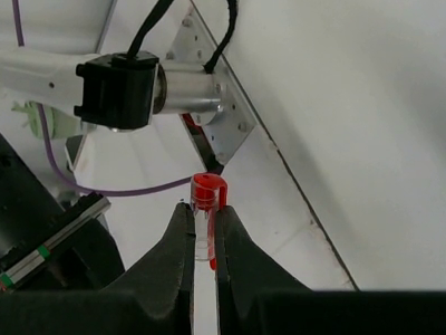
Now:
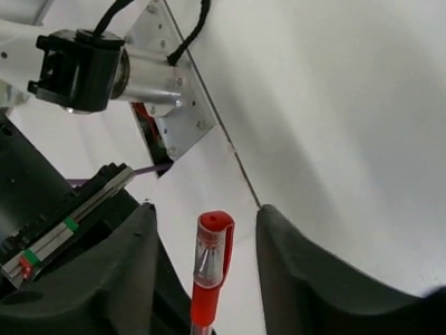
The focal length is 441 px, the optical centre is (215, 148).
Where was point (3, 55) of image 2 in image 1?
[51, 85]
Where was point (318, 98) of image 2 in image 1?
[349, 84]
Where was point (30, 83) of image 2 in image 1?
[75, 108]
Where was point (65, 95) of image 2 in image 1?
[107, 116]
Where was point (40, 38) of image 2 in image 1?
[79, 66]
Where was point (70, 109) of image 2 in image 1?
[115, 129]
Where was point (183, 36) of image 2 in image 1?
[217, 43]
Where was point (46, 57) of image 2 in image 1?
[85, 83]
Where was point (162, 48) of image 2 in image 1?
[199, 58]
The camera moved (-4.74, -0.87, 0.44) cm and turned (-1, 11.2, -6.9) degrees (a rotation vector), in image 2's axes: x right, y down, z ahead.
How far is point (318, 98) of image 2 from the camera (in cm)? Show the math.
Same point in image 1: (349, 84)
Lens distortion: small
Corrected for the turn = (349, 84) rotated by (1, -11.2, 6.9) degrees = (266, 90)
Parallax in x = 266 - 318 = -52 px
Pixels from centre = 266 - 215 = 51 px
Depth = (focal length × move right - pixels from centre × move ahead) / parallax = (441 × (-4.74) - 51 × 0.44) / (-52) = (-2090.34 - 22.44) / (-52) = -2112.78 / (-52) = 40.6 cm
